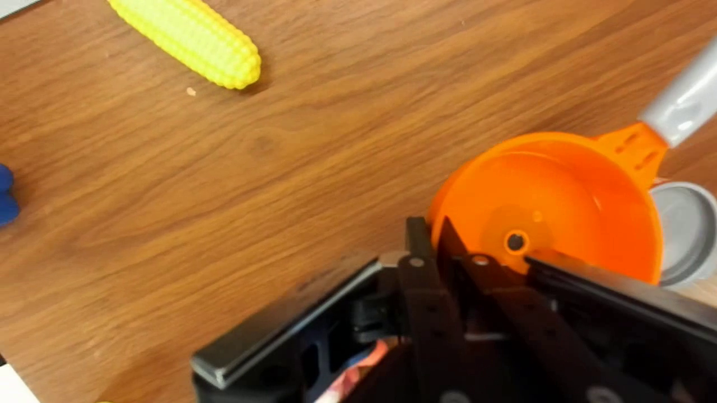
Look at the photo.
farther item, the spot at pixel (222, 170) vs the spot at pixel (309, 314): The spot at pixel (222, 170).
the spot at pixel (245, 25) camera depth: 23 cm.
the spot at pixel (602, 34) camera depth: 25 cm.
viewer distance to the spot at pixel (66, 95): 23 cm.
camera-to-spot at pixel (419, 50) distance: 24 cm.
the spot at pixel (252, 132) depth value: 25 cm.
